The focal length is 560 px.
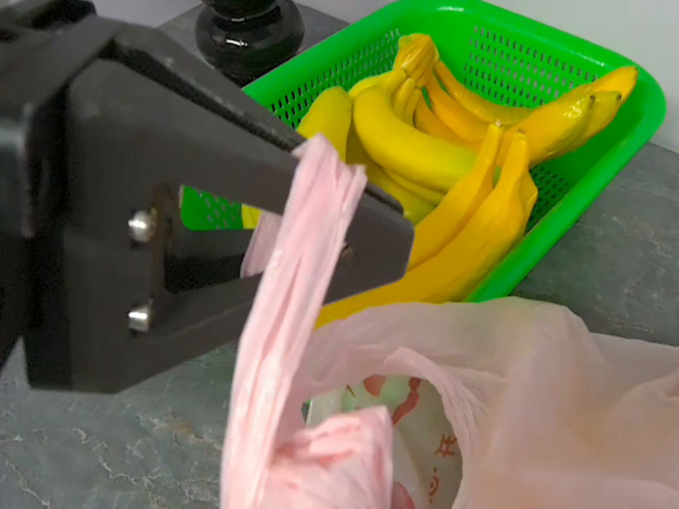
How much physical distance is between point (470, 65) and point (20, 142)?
502 millimetres

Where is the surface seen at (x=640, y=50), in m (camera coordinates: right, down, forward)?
(0.278, -0.175, 0.505)

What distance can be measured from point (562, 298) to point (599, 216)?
0.095 metres

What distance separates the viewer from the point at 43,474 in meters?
0.374

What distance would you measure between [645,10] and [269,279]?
0.514 m

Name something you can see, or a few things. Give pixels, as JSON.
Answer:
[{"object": "long handle strand", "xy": [250, 455]}, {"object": "bunched handle", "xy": [341, 470]}]

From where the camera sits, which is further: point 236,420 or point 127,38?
point 127,38

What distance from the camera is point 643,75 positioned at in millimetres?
428

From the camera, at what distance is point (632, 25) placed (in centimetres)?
49.8

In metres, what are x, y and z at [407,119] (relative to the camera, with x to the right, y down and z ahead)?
(0.059, -0.106, 0.471)

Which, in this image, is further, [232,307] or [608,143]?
[608,143]

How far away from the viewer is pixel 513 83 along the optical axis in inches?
20.00

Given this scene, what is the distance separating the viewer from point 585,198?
355 millimetres

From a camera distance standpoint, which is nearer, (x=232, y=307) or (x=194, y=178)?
(x=194, y=178)

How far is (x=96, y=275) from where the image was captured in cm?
11.4

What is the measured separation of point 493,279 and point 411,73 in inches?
8.57

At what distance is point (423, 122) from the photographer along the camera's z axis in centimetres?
48.1

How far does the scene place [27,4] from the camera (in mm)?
129
